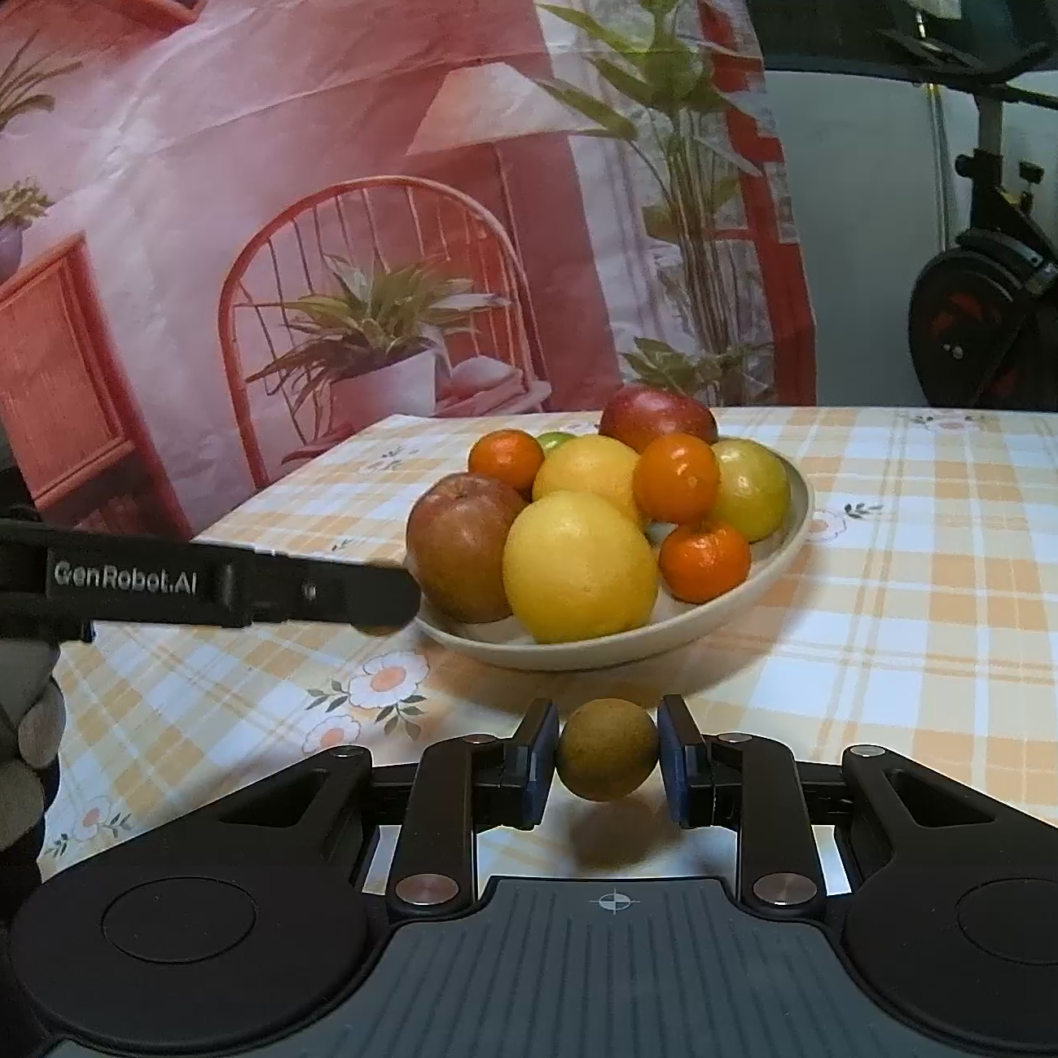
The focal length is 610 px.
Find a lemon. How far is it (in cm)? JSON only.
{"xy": [578, 567], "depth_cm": 20.6}
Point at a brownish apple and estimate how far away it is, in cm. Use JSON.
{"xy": [456, 530], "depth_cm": 24.2}
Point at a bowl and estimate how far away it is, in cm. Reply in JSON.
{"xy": [678, 622], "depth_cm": 19.8}
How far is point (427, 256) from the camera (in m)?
0.677
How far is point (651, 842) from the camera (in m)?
0.159
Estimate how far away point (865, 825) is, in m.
0.072
